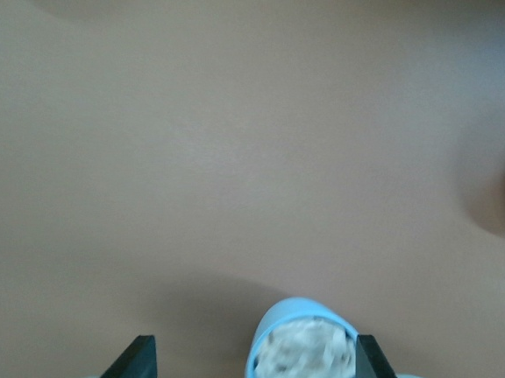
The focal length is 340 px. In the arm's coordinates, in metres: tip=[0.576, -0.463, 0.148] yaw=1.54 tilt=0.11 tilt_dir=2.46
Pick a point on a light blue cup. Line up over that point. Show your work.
Light blue cup: pixel (294, 308)
Spot straight below the gripper: (256, 280)
Error right in the picture ≈ 0.027 m
Error up in the picture ≈ -0.008 m
Picture right, in the arm's axes = (cos(yaw), sin(yaw)) = (cos(1.54), sin(1.54)) = (0.031, 1.000)
Picture up, in the arm's axes = (-sin(yaw), cos(yaw)) = (-1.000, 0.031)
Move = error right * picture right + error up * picture up = 0.027 * (0.031, 1.000) + (-0.008) * (-1.000, 0.031) = (0.009, 0.027) m
Target = tip + move = (0.576, -0.463) + (0.009, 0.027) = (0.585, -0.436) m
Length of the move = sqrt(0.009^2 + 0.027^2) = 0.028 m
Lined up to begin with (within 0.02 m)? 0.028 >= 0.02, so no
